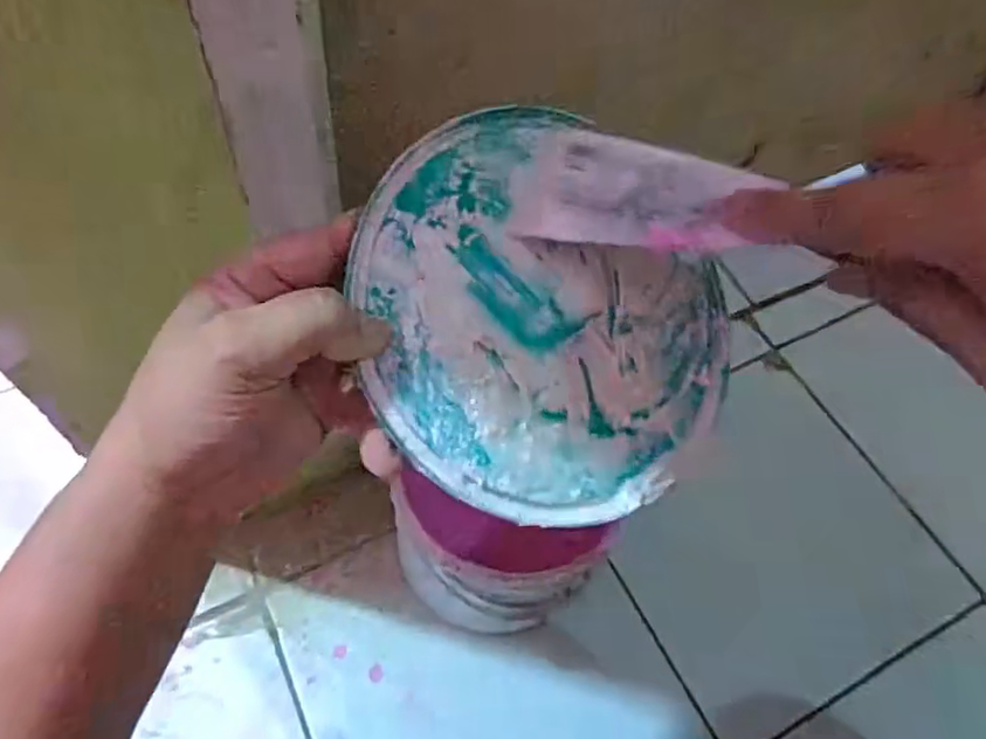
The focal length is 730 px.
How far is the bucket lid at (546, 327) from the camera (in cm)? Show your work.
Opposite edges: (535, 105), (535, 527)
Real size ~ 15.9 cm
Size in pixels = 527 - 105 = 422 px
Depth = focal length * real size / size in pixels = 730 * 15.9 / 422 = 27.5 cm
